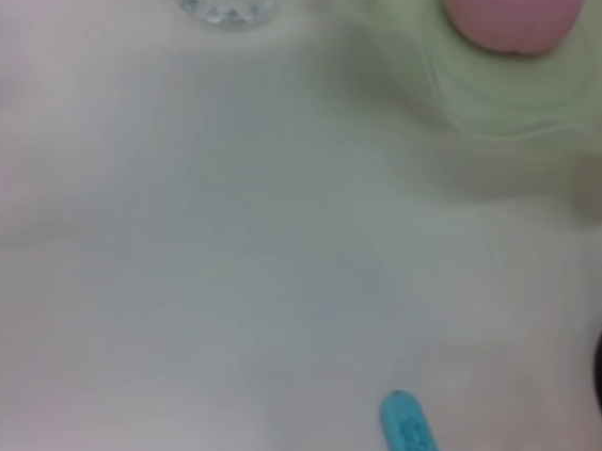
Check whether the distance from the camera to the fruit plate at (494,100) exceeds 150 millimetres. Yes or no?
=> yes
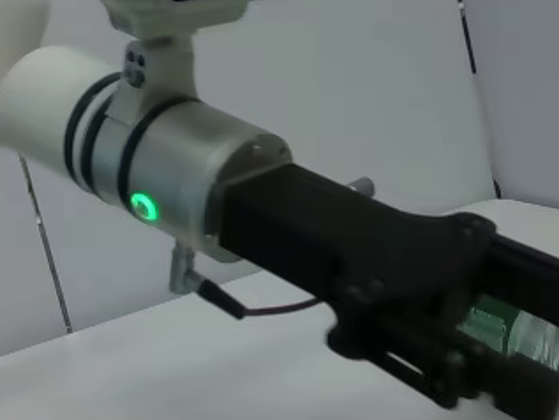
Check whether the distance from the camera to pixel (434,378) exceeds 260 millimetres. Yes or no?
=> yes
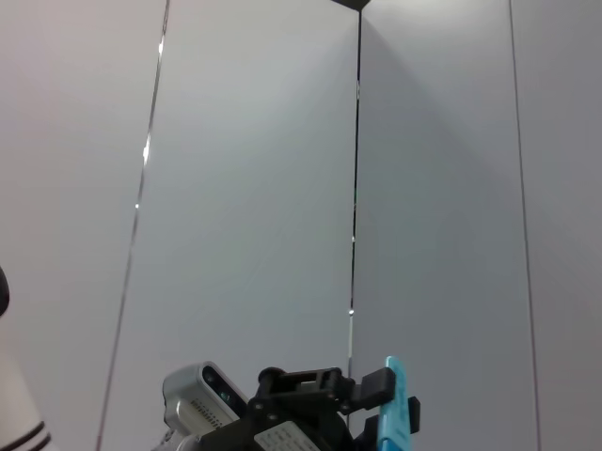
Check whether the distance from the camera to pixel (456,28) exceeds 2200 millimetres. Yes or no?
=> no
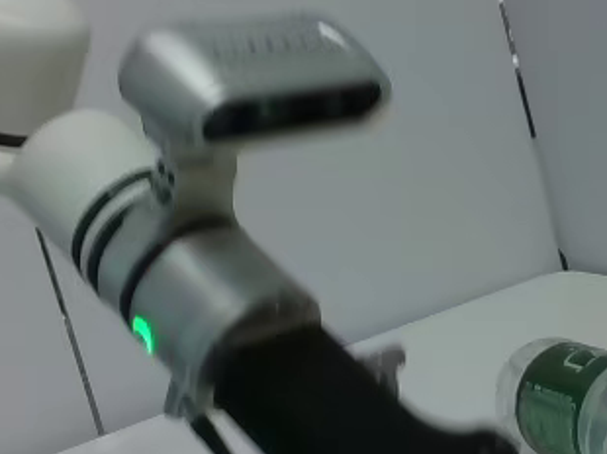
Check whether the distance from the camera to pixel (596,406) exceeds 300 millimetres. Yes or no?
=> yes
